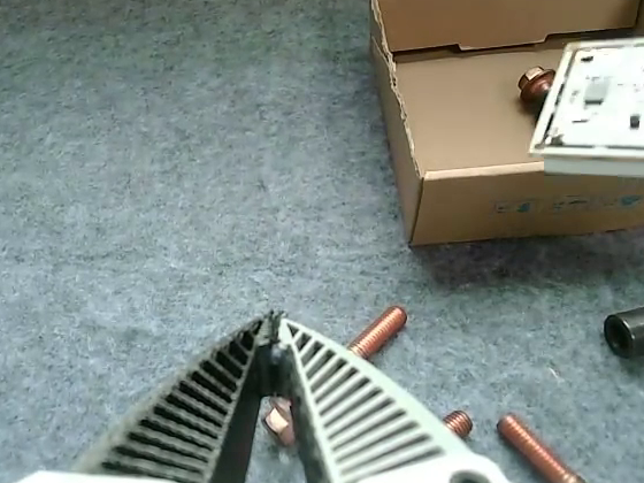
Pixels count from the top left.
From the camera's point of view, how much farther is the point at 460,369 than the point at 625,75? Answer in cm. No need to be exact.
9

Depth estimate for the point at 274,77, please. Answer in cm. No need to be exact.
32

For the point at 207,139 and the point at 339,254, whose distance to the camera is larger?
point at 207,139

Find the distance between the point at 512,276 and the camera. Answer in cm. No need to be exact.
24

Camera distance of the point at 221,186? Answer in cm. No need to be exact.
27

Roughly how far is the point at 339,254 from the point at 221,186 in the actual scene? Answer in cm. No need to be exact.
8

